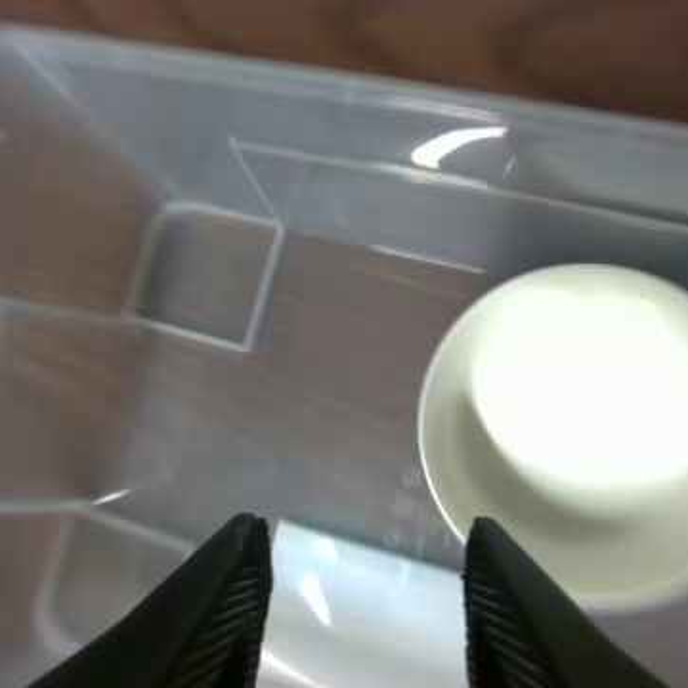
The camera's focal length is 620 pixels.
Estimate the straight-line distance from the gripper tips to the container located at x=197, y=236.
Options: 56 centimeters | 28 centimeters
28 centimeters
